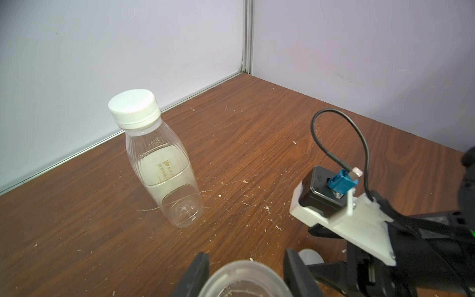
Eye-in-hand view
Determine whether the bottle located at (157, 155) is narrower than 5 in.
yep
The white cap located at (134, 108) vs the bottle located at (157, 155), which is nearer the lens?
the white cap
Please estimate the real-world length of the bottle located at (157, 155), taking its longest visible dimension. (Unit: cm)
around 19.8 cm
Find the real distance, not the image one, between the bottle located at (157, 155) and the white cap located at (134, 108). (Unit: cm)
around 5.1 cm
